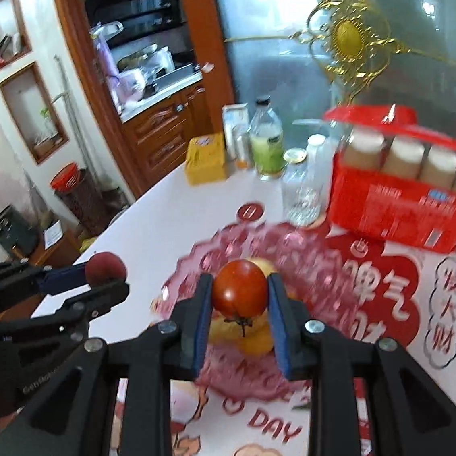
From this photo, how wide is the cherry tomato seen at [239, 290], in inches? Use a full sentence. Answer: The estimated width of the cherry tomato seen at [239, 290] is 1.0 in.
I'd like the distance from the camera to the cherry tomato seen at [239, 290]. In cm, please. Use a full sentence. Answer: In camera coordinates, the cherry tomato seen at [239, 290] has a depth of 10.8 cm.
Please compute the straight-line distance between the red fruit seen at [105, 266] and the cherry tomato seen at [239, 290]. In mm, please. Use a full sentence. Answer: The direct distance between the red fruit seen at [105, 266] and the cherry tomato seen at [239, 290] works out to 110 mm.
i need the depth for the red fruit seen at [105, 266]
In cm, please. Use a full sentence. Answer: The camera sees the red fruit seen at [105, 266] at a depth of 15.8 cm.
